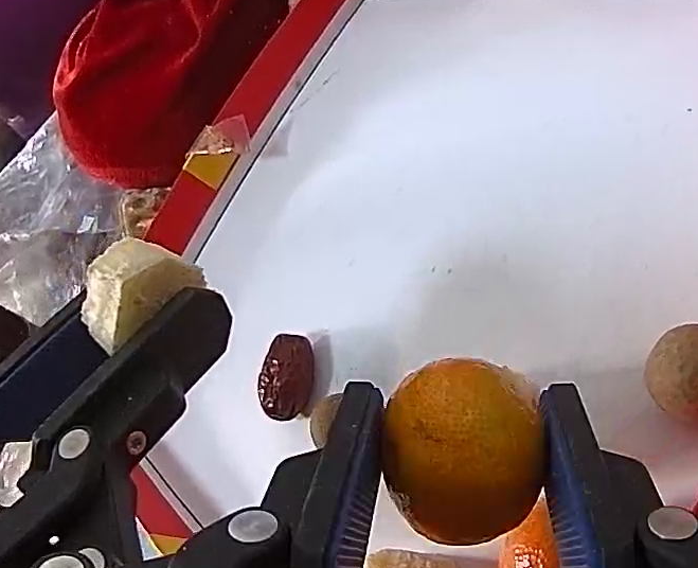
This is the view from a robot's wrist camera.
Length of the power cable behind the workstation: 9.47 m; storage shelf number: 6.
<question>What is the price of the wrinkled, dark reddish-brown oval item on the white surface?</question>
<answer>The price of that item cannot be determined from the photo.</answer>
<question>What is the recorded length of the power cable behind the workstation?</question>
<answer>The recorded length of the power cable is 9.47 m.</answer>
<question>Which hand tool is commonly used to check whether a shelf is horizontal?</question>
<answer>A spirit level</answer>
<question>Can you tell how far the spot at pixel 82,565 is from the camera (millimeters)? Format: JSON</question>
<answer>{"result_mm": 75}</answer>
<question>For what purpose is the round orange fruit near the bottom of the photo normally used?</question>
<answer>It is normally eaten or squeezed for its juice.</answer>
<question>Camera-wise, the orange at 461,451 or the spot at pixel 691,437, which is closer? Format: JSON</question>
<answer>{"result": "orange at 461,451"}</answer>
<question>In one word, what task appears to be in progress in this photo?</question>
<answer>Grasping</answer>
